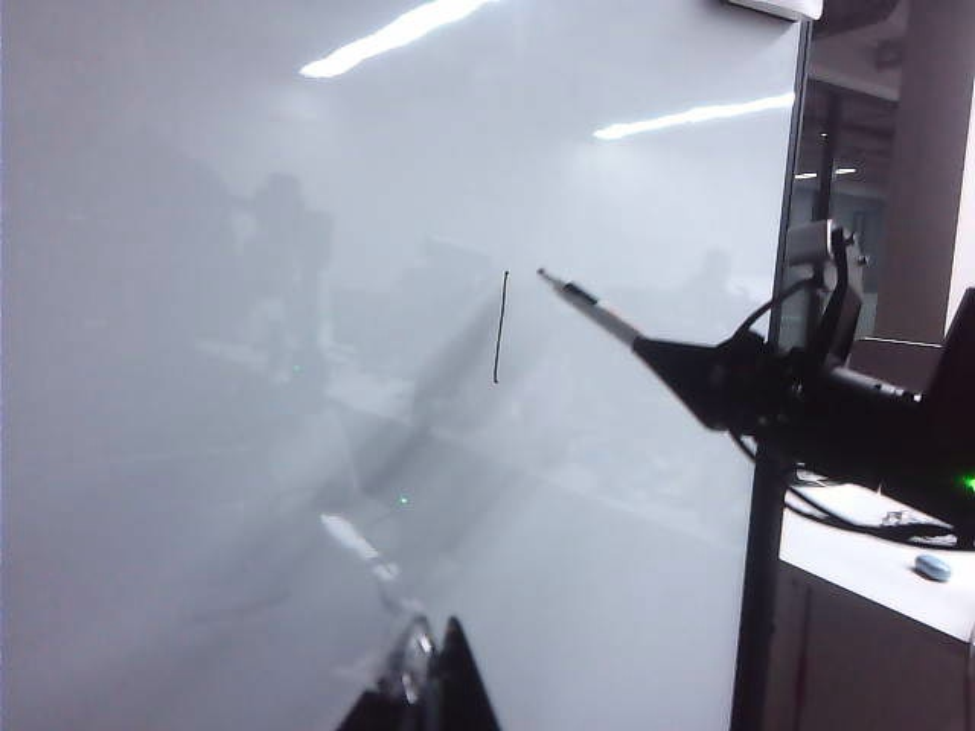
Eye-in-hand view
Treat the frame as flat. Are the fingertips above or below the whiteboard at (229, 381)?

Below.

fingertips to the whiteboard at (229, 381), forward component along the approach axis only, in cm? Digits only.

29.2

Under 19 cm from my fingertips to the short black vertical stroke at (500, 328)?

No.

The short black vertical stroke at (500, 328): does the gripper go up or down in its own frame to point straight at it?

down

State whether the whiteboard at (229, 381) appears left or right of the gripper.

left

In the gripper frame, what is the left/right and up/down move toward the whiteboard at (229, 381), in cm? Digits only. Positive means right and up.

[-15.5, -12.9]

